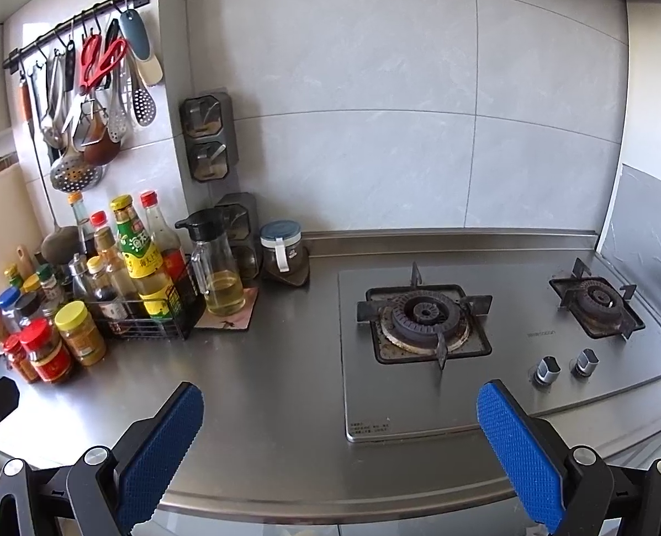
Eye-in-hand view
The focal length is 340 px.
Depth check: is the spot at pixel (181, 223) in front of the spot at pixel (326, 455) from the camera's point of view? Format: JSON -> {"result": false}
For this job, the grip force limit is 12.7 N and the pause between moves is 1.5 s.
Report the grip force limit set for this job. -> 12.7 N
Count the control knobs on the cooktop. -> There are two control knobs on the cooktop.
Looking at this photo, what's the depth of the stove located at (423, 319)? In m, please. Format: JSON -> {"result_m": 0.550}
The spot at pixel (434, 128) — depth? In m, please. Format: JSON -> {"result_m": 0.666}
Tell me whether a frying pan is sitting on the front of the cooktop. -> No, there is no frying pan on the cooktop.
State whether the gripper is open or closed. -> It is open.
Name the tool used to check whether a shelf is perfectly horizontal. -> A spirit level
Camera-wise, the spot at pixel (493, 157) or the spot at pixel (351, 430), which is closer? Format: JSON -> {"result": "spot at pixel (351, 430)"}
